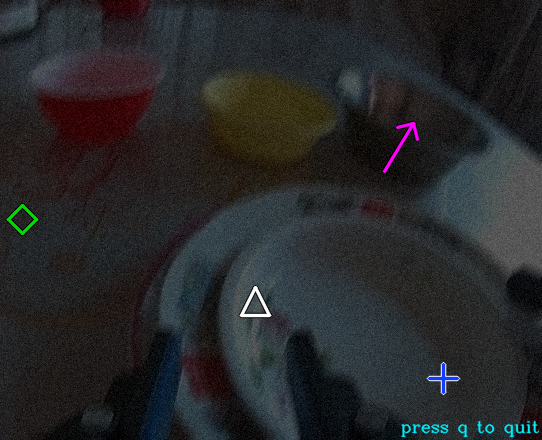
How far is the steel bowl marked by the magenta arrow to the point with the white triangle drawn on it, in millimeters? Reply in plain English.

The actual distance between the steel bowl marked by the magenta arrow and the point with the white triangle drawn on it is close to 318mm.

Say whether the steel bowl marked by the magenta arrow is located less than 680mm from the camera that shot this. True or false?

True

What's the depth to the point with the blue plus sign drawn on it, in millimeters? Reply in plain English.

The estimated depth of the point with the blue plus sign drawn on it from the camera is 179mm.

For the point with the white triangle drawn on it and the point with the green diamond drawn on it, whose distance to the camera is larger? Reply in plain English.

Depth comparison of the point with the white triangle drawn on it and the point with the green diamond drawn on it: the farther is the point with the green diamond drawn on it.

